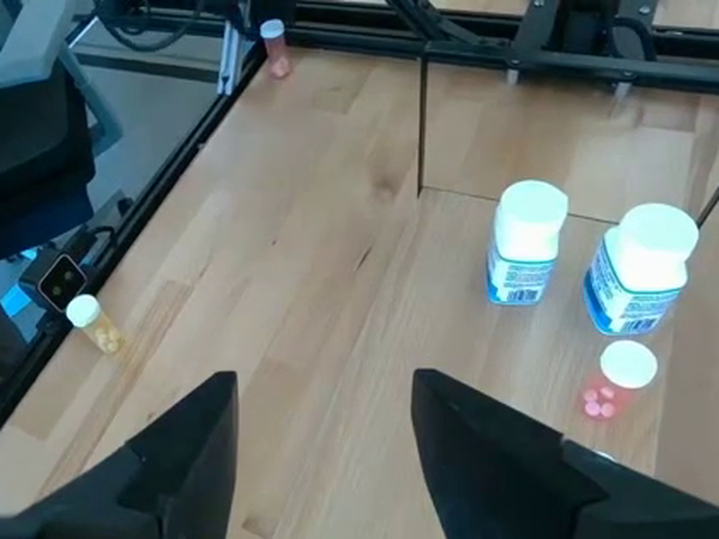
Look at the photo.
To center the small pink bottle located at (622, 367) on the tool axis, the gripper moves 17.9 cm to the right and 8.3 cm down.
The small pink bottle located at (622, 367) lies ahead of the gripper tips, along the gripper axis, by 17.6 cm.
